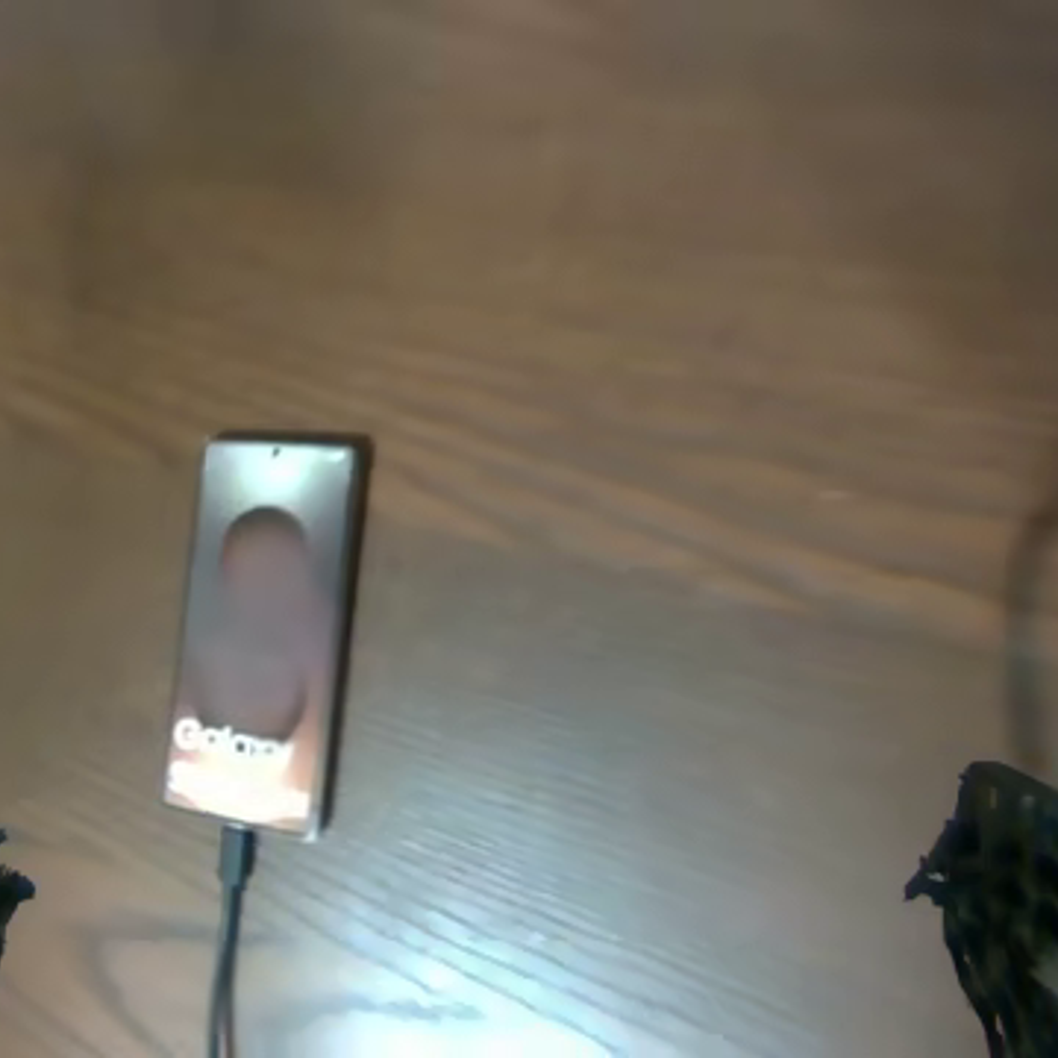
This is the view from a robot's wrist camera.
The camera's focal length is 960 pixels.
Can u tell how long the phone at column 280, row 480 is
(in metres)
0.164m
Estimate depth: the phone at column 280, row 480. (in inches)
16.1in
